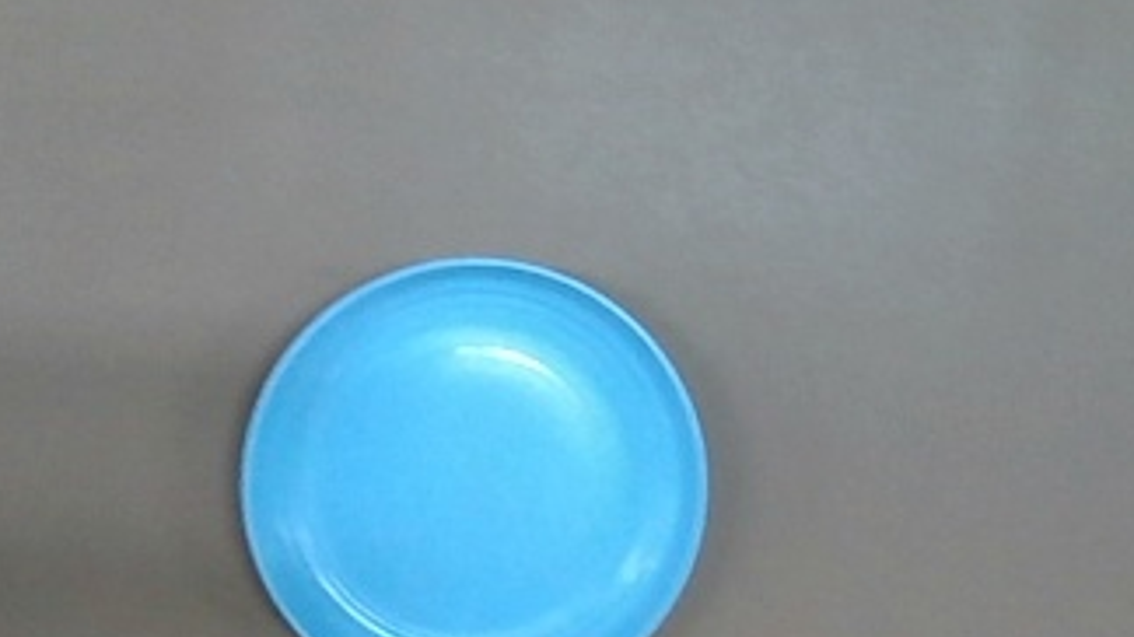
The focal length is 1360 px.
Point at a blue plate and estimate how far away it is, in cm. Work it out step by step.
Position in the image: (470, 460)
Edge pixels: (243, 486), (705, 486)
Size in the image = 705 - 243 = 462 px
Actual size ≈ 19.8 cm
Distance from the camera = focal length × actual size / size in the image = 1360 × 19.8 / 462 = 58.3 cm
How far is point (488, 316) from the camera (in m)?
0.58
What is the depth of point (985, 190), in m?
0.58
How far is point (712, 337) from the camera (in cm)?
59.1
